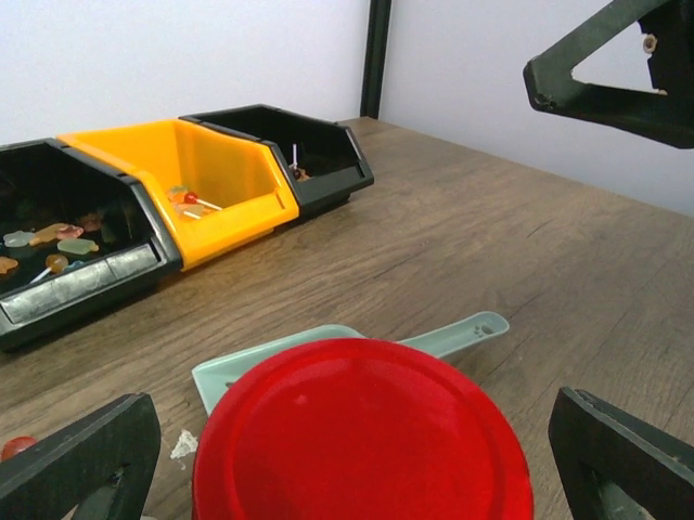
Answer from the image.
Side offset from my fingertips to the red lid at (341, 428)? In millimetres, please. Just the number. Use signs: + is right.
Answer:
-3
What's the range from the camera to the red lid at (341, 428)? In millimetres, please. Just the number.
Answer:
85
